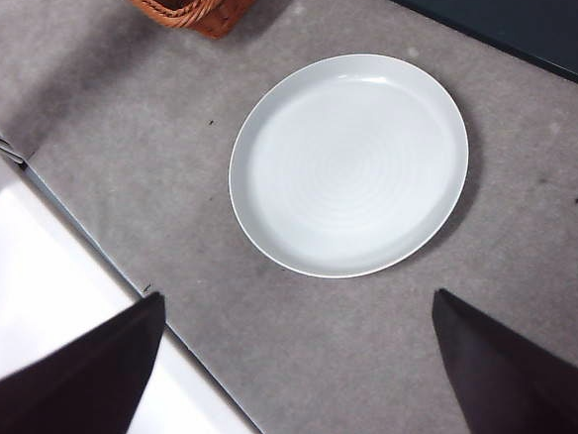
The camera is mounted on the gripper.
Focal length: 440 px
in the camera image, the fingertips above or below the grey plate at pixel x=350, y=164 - Below.
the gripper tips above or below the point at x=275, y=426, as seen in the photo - Above.
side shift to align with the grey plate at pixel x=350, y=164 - 4.1 centimeters right.
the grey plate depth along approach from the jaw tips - 23.5 centimeters.
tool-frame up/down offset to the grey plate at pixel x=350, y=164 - 3.1 centimeters down.
